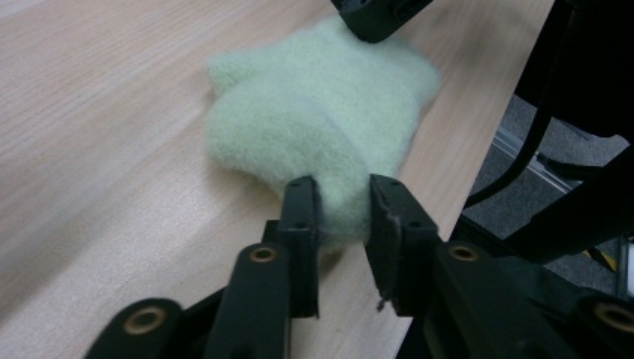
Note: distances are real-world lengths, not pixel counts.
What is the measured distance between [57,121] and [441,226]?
0.15 m

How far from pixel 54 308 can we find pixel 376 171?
10.0 cm

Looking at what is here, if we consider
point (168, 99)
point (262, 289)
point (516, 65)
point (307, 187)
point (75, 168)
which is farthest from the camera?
point (516, 65)

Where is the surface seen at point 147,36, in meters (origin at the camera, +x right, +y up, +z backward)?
(-0.073, 0.061, -0.138)

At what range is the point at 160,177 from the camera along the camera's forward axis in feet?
0.37

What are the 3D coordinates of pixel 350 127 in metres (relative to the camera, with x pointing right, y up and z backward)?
(0.011, 0.017, -0.104)

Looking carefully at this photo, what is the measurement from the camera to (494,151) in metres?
1.12

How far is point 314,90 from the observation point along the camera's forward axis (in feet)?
0.35

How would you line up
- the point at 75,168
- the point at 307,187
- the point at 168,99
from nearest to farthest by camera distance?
the point at 307,187, the point at 75,168, the point at 168,99

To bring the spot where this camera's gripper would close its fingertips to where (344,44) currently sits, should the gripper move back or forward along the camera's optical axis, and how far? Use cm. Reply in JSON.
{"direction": "forward", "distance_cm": 1.8}

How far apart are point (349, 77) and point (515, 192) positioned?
1193 millimetres

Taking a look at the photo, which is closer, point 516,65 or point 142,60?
point 142,60

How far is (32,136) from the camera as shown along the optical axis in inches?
4.25

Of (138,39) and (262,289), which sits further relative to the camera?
(138,39)

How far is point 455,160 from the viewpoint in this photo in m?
0.15

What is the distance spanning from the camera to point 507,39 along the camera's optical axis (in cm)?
21.2

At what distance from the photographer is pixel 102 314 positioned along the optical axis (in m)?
0.09

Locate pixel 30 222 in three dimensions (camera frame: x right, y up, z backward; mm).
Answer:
(-86, -13, -97)

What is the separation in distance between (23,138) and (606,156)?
1.70m

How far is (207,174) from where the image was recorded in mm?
118

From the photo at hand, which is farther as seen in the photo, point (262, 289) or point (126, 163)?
point (126, 163)

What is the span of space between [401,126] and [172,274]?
91mm

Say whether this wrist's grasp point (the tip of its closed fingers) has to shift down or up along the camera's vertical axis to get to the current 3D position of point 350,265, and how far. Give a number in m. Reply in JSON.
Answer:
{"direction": "down", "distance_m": 0.024}

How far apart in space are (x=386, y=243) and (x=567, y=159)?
57.51 inches

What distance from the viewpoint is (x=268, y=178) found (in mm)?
94

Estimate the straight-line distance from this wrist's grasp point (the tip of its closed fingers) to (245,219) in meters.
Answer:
0.04

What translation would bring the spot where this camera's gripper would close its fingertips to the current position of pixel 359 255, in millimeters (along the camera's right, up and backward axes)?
(6, -20, -6)
